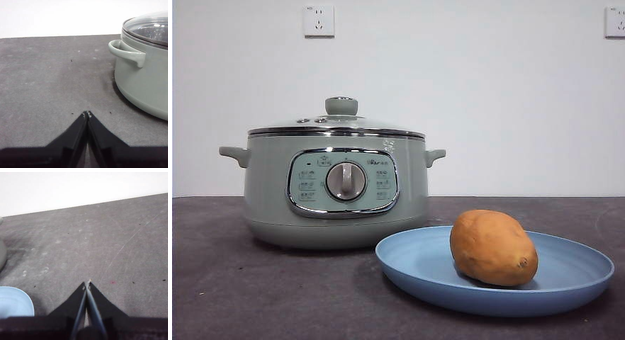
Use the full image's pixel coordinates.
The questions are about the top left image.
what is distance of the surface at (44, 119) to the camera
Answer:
29.6 cm
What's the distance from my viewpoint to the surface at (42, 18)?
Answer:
72.6 cm
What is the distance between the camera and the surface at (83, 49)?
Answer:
60.3 cm
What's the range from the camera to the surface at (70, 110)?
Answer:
31.7 cm
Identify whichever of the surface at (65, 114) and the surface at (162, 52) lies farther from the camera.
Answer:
the surface at (65, 114)
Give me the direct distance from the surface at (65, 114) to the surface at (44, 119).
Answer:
4.0 cm
